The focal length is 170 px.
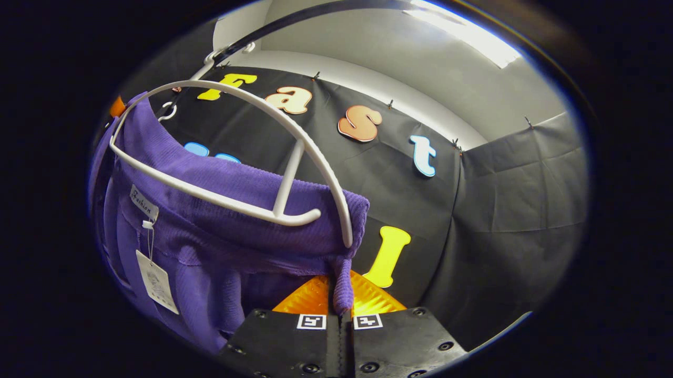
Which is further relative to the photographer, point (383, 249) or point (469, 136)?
point (469, 136)

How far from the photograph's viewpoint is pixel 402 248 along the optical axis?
2.126 feet

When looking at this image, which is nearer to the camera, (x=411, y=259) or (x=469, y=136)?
(x=411, y=259)

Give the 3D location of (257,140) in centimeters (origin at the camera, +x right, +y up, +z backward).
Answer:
(-31.7, 23.5, -58.6)

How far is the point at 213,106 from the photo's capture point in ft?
1.804

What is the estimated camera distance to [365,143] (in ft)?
2.380

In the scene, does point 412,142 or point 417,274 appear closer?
point 417,274

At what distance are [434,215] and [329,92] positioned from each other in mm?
915

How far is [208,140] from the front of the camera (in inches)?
20.47

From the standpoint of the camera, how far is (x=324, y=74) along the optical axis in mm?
1203

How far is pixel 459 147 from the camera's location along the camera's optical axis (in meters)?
1.002

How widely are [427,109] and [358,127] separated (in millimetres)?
1244

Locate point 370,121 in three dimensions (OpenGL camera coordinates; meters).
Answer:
(0.167, 0.413, -0.767)

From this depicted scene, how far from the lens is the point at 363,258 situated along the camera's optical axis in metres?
0.589

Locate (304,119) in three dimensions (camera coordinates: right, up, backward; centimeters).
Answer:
(-14.8, 36.8, -66.5)

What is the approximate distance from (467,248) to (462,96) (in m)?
1.898

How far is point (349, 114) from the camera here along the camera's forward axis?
740 millimetres

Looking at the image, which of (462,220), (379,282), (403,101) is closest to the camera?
(379,282)

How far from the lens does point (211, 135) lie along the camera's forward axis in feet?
1.730

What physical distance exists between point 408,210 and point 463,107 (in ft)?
6.300

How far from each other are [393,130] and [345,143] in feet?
1.019

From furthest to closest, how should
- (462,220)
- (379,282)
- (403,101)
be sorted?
(403,101) → (462,220) → (379,282)

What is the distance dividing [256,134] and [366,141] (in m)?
0.478
